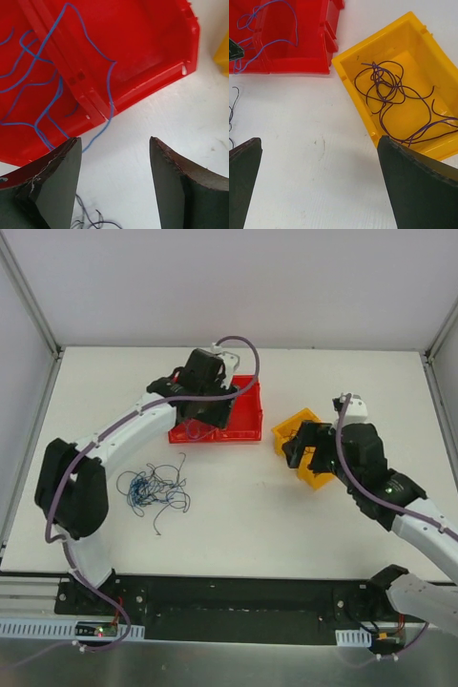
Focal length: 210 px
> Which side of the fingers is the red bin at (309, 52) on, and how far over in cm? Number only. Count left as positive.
2.1
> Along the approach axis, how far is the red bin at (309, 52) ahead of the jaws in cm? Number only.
26.2
